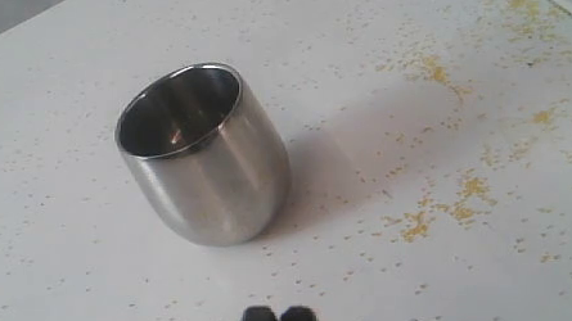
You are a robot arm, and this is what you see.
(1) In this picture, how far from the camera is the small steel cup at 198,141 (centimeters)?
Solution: I'd say 27.6 cm.
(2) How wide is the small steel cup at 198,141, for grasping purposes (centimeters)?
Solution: The small steel cup at 198,141: about 6.9 cm.
